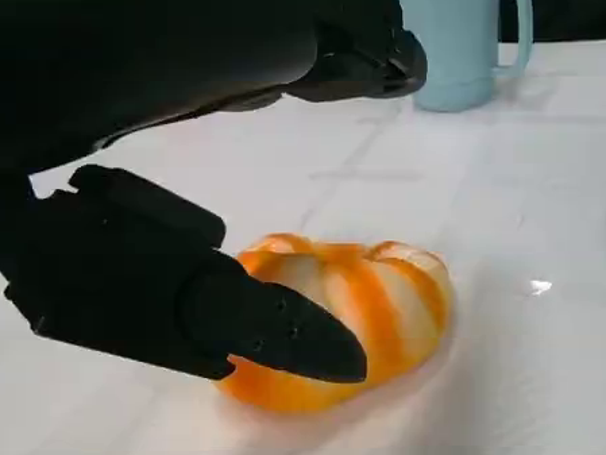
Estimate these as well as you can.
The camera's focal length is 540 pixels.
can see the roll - yes
